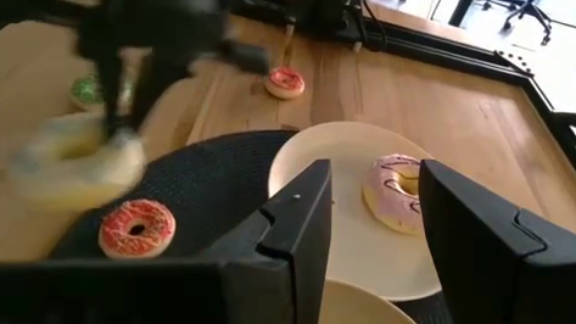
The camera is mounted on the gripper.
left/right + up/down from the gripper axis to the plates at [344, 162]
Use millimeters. left: 12 millimeters and down: 147 millimeters
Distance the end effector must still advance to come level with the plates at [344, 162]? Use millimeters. approximately 275 millimeters
